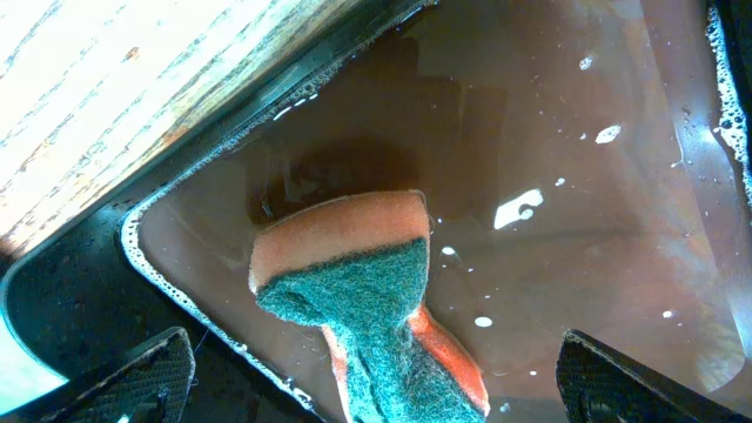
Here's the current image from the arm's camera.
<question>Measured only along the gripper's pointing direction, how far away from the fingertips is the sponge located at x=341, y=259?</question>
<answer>1.2 centimetres</answer>
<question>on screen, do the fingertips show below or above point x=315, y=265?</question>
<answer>below</answer>
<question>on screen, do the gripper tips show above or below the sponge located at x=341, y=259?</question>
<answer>below</answer>
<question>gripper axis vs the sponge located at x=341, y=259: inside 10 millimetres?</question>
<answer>no</answer>
